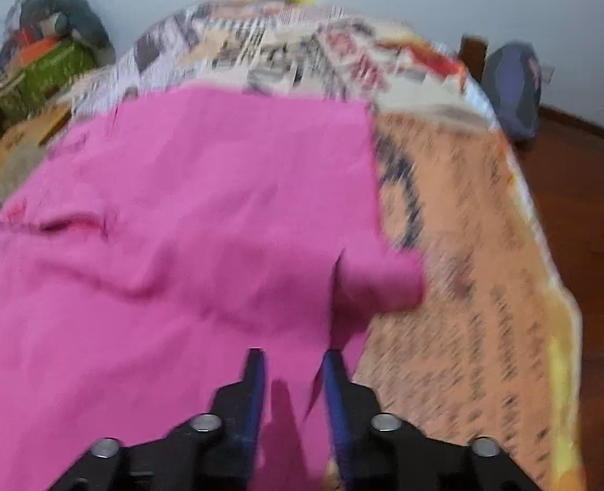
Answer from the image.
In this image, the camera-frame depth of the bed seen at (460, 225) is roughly 8.4 inches.
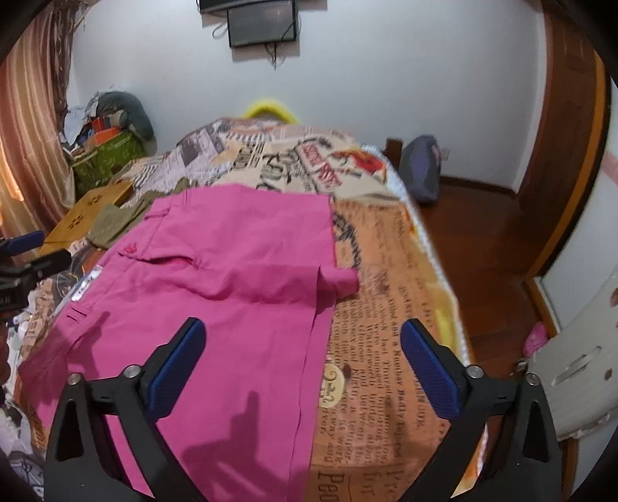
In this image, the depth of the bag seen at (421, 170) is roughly 49.7 inches.
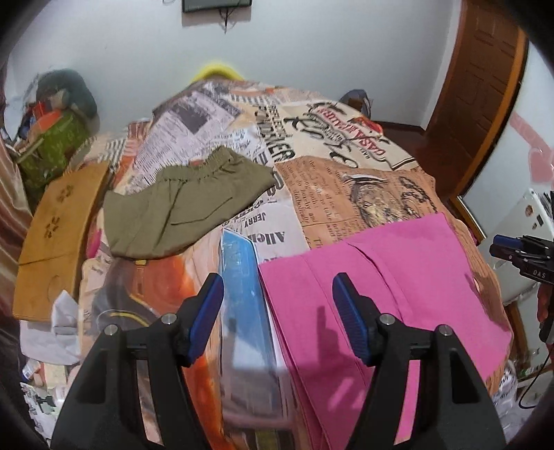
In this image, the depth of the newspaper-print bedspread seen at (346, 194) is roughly 12.7 inches.
